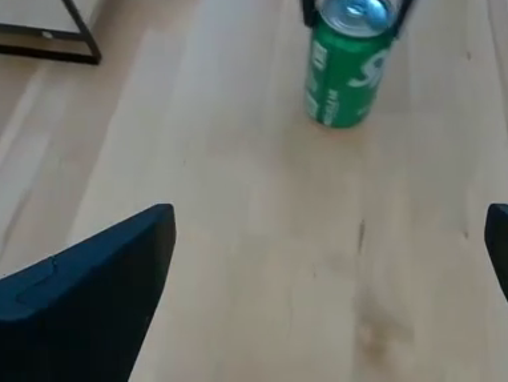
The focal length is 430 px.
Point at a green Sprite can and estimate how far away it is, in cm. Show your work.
Pixel: (351, 36)
Edges: (311, 45), (382, 66)
Apparent size = sqrt((382 - 311)**2 + (66 - 45)**2) = 74 px
Real size ~ 5.7 cm
Distance from the camera = focal length * real size / apparent size = 430 * 5.7 / 74 = 33.1 cm
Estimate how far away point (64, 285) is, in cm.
6.5
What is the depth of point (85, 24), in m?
0.40
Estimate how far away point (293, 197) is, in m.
0.38
